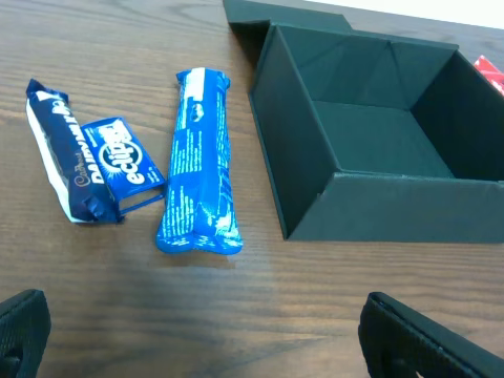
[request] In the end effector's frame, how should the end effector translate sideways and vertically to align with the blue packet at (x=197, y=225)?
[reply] 0.002 m to the left / 0.046 m down
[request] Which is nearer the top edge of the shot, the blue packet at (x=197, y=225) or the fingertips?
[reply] the blue packet at (x=197, y=225)
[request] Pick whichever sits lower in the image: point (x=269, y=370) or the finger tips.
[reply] point (x=269, y=370)
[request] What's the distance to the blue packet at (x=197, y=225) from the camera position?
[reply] about 0.221 m
